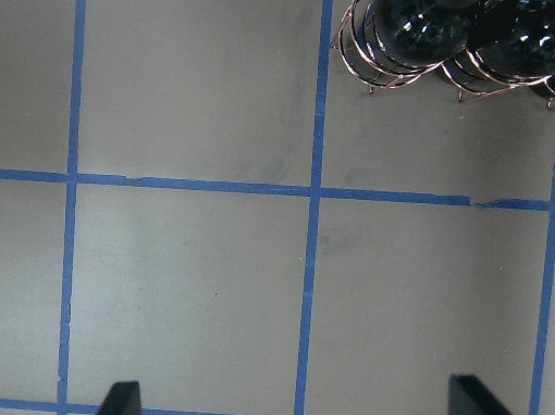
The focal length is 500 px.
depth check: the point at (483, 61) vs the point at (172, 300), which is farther point at (172, 300)
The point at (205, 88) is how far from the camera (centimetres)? 49.5
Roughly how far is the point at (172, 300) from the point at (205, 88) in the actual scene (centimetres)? 21.7
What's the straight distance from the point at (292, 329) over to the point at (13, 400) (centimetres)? 30.0
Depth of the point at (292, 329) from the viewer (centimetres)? 51.5
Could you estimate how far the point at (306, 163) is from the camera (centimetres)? 50.2
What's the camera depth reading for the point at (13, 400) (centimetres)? 51.5
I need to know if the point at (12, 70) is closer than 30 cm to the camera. No
